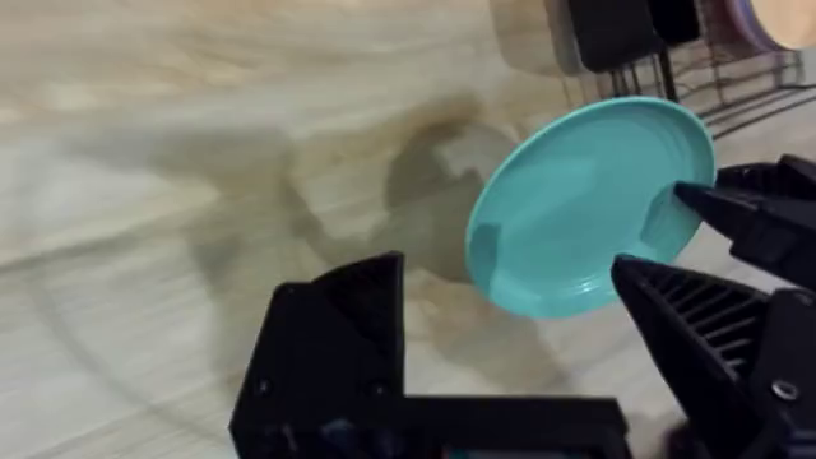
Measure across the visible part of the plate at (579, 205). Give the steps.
Actual size: about 17.4 cm
Edges: (475, 284), (704, 128)
Apparent size = sqrt((704 - 475)^2 + (284 - 128)^2) = 277 px
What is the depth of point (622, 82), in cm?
55.3
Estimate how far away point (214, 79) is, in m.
0.374
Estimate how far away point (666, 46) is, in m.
0.402
